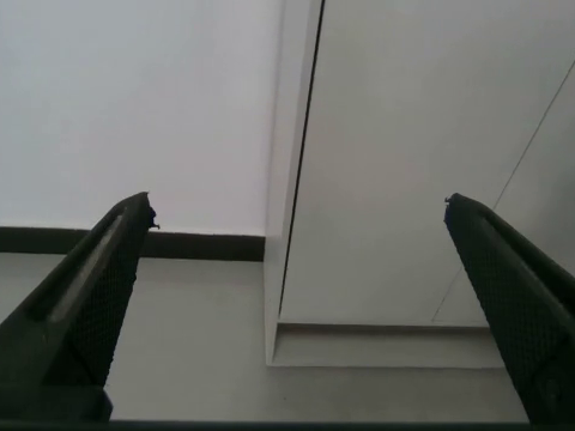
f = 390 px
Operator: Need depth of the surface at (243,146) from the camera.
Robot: The camera is 52.3 centimeters from the surface at (243,146).
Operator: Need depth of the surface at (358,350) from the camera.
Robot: The camera is 53.3 centimeters from the surface at (358,350).
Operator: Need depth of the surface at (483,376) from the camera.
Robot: The camera is 55.1 centimeters from the surface at (483,376).
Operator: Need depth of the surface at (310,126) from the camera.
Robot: The camera is 30.0 centimeters from the surface at (310,126).
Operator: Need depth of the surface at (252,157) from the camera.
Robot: The camera is 53.3 centimeters from the surface at (252,157).
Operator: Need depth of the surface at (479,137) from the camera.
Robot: The camera is 32.2 centimeters from the surface at (479,137).
